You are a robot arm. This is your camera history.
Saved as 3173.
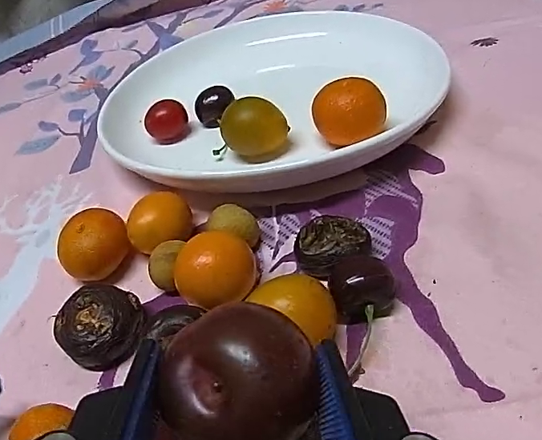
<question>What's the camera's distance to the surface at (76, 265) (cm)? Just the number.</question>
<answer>25.4</answer>
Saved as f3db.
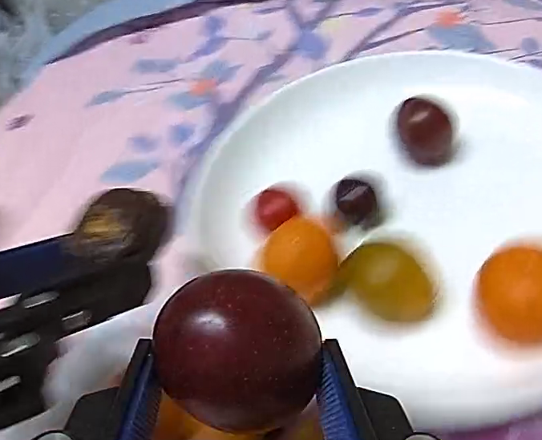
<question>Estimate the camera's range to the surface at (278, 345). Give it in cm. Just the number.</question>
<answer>10.6</answer>
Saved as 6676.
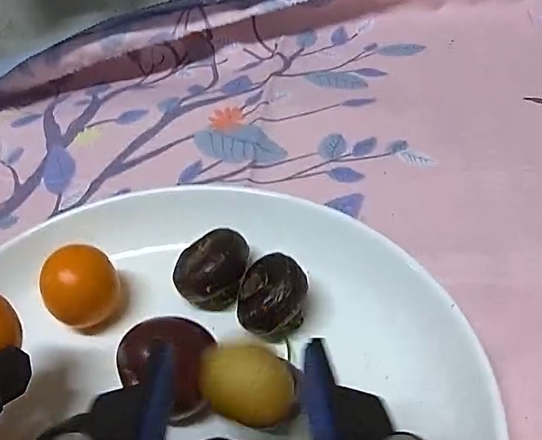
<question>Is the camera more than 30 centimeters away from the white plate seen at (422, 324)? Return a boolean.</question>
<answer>False</answer>
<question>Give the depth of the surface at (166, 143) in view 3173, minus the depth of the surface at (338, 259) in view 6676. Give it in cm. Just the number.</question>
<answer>13.5</answer>
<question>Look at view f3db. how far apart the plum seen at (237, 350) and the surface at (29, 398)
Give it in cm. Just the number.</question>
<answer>5.3</answer>
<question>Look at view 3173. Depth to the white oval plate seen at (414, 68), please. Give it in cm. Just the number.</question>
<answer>34.8</answer>
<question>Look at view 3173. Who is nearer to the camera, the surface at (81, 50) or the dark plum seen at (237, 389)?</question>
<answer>dark plum seen at (237, 389)</answer>
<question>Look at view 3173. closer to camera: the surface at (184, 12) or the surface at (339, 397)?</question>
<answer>surface at (339, 397)</answer>
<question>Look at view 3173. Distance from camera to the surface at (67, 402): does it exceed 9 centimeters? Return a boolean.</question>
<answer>True</answer>
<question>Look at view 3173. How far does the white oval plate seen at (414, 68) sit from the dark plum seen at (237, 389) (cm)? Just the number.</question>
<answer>31.3</answer>
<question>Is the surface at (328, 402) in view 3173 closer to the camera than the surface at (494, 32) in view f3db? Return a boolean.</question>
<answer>True</answer>
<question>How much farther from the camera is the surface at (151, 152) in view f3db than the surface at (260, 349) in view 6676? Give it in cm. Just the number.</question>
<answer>21.0</answer>
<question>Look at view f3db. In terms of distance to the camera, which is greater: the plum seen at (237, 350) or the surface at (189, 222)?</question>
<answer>surface at (189, 222)</answer>
